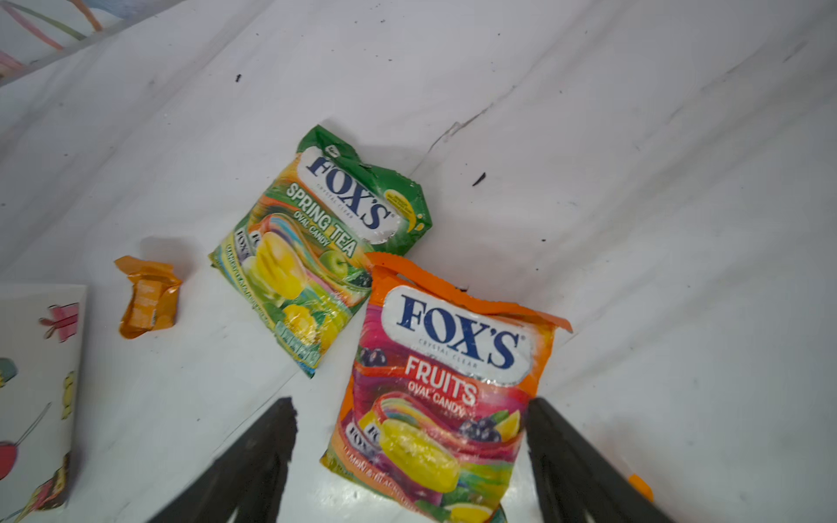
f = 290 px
Question: Would a block dropped immediately to the image-left of the orange packet at [152, 306] crowd the space between the orange packet at [152, 306] and the green packet at [338, 209]?
Answer: No

Question: Suppose a coordinate system puts the green packet at [338, 209] at a lower x than the orange packet at [152, 306]. Toward which image side, left or right, does x increase?
Answer: Left

